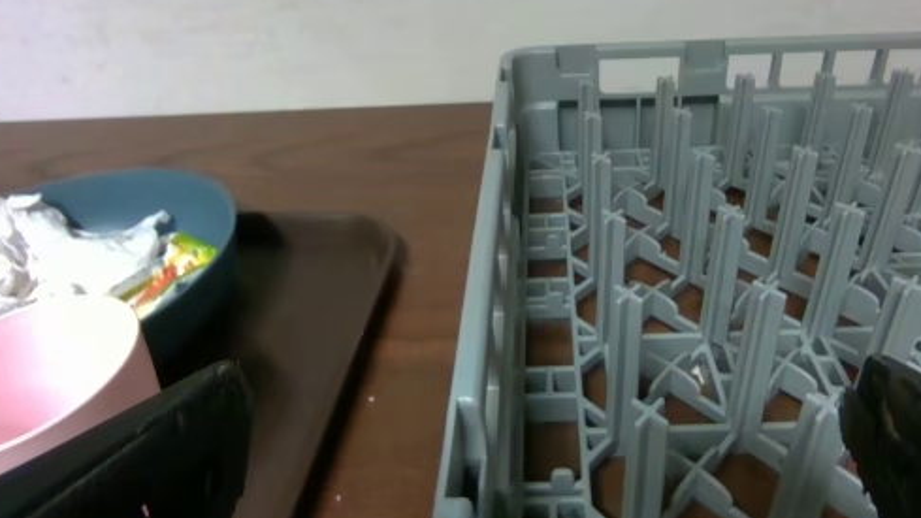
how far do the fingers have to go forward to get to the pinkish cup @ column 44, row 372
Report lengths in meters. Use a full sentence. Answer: Only counting the approach direction, the pinkish cup @ column 44, row 372 is forward of the fingertip plane by 0.116 meters.
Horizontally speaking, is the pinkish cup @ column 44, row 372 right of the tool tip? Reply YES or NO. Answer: NO
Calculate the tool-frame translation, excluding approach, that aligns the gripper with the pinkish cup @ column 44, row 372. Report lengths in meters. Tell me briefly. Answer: Move the gripper 0.198 meters left and 0.095 meters down.
